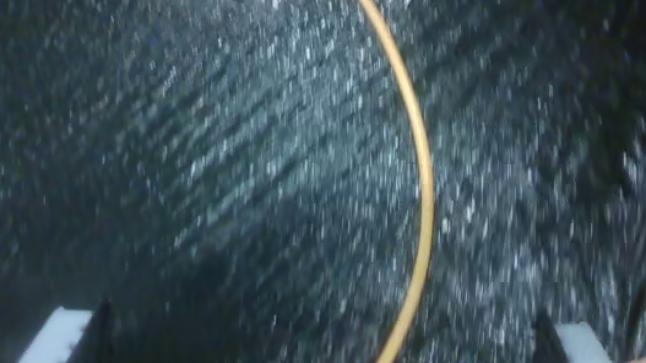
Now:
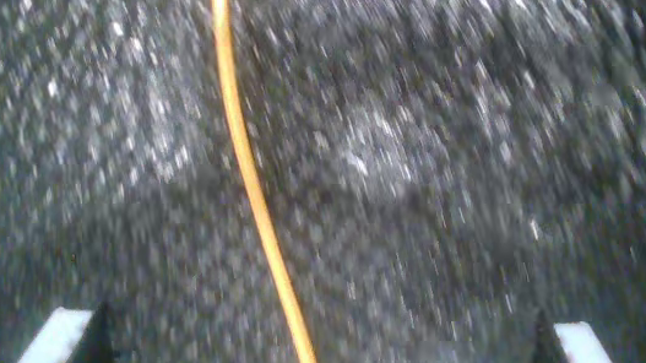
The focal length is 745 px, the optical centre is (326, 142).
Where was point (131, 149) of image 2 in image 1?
out of view
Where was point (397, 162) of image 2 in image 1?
out of view
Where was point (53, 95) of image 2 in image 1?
out of view
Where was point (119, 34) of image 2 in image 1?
out of view
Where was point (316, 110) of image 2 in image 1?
out of view
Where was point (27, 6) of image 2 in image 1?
out of view
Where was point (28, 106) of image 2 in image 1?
out of view
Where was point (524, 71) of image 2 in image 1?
out of view
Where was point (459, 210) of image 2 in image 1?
out of view
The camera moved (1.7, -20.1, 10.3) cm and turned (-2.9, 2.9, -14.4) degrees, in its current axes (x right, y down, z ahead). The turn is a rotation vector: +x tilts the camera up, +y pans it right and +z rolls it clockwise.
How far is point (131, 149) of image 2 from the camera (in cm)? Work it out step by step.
Same point in image 1: out of view, so can't triangulate
Depth by eye: about 28.9 cm
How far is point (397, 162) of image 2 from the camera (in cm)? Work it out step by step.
Same point in image 1: out of view, so can't triangulate
Depth by eye: about 29.4 cm
